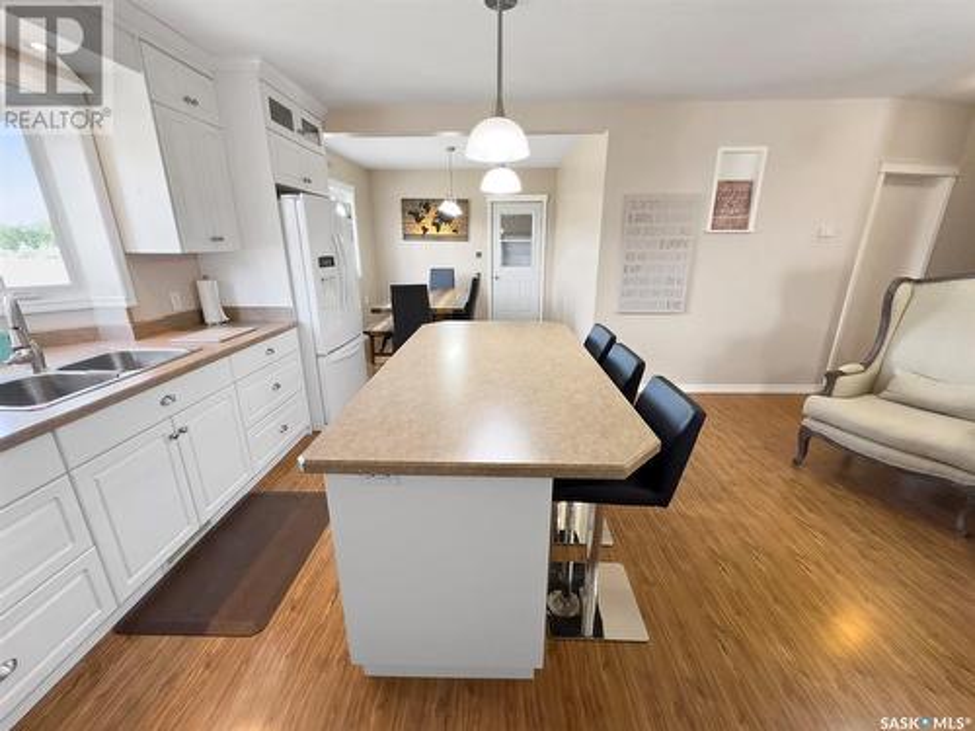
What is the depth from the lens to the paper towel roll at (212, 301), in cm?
247.1
